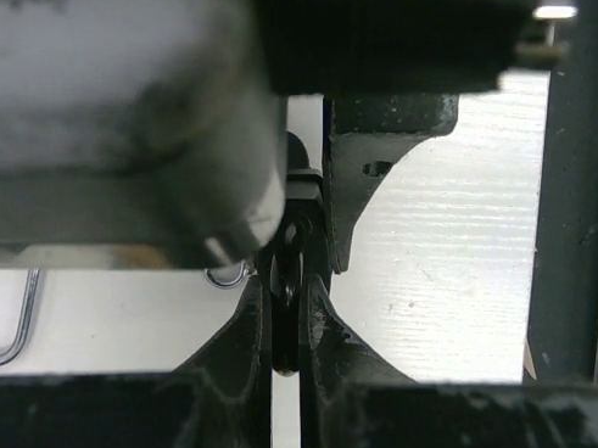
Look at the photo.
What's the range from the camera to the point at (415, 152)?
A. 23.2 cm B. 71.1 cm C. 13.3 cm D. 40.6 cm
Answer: A
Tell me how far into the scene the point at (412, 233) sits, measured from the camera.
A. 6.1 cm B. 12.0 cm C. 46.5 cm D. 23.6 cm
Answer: D
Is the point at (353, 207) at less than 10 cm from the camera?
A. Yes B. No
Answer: B
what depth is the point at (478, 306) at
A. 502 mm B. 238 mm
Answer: B
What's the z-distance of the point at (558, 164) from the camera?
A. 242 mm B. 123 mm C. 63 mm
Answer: A
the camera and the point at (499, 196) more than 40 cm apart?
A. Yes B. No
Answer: B
